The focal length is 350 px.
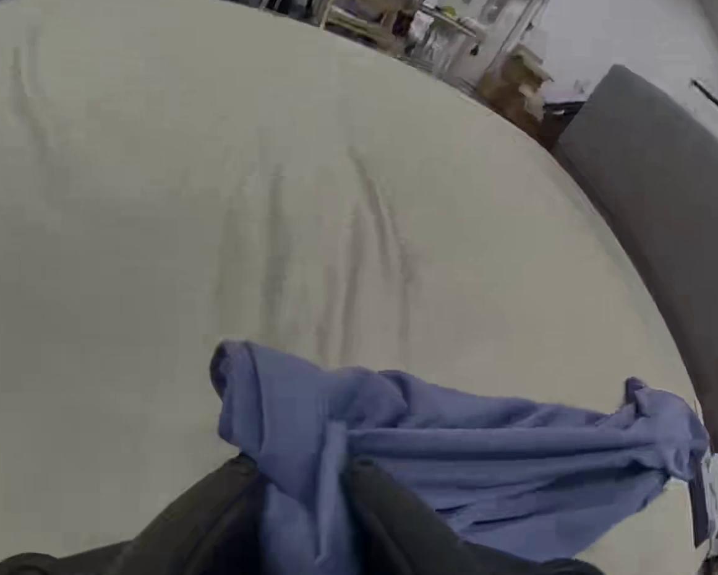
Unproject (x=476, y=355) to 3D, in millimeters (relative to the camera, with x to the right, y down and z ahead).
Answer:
(103, 57, 293)

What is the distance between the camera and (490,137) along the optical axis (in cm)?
84.1

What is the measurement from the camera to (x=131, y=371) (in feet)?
0.522

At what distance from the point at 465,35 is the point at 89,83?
3.288 m

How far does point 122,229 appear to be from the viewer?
20.5cm

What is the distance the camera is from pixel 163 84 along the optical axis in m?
0.340

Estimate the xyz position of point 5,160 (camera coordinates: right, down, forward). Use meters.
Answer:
(-0.294, -0.115, 0.181)

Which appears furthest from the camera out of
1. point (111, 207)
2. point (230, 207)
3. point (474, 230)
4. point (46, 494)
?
point (474, 230)

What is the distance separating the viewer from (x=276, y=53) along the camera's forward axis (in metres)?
0.570

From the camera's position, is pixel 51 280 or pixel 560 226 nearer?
pixel 51 280

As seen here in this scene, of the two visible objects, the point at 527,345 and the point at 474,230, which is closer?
the point at 527,345

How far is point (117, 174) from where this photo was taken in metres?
0.230

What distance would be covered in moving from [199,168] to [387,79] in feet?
2.184

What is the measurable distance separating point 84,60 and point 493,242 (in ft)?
1.987

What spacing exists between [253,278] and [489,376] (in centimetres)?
20.9

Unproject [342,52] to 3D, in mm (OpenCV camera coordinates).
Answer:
(-21, -611, 791)

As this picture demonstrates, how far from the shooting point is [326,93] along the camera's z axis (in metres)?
0.513

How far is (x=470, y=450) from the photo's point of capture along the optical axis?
0.482ft

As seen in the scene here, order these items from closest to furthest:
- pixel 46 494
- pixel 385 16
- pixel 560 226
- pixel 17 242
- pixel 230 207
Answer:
pixel 46 494 < pixel 17 242 < pixel 230 207 < pixel 560 226 < pixel 385 16

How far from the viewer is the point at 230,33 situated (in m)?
0.573

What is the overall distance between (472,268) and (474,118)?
753 millimetres

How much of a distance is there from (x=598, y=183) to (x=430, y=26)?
301.0cm

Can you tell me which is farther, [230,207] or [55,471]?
[230,207]
